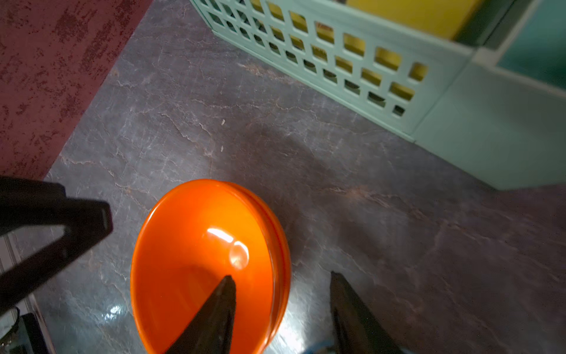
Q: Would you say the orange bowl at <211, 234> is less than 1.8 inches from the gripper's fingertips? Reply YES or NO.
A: NO
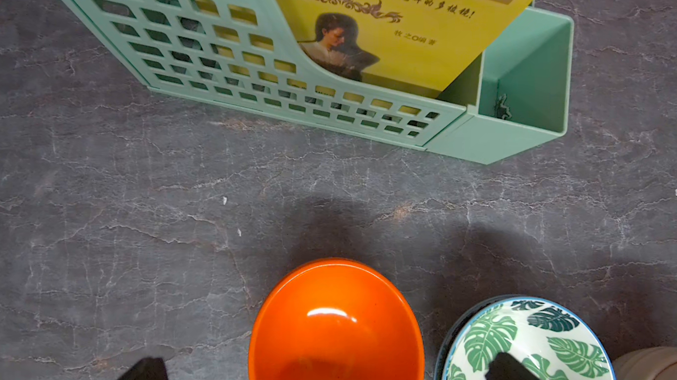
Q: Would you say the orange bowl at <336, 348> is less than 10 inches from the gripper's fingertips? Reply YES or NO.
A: YES
